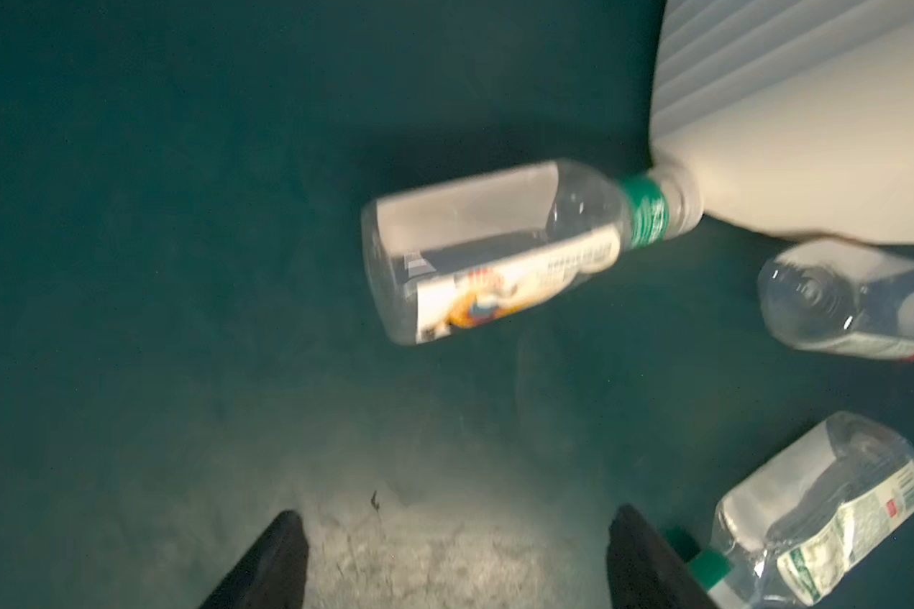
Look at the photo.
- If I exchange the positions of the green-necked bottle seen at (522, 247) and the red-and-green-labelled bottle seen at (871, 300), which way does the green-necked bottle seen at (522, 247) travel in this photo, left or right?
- Right
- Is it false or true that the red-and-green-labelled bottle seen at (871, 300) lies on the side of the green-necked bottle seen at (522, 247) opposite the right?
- False
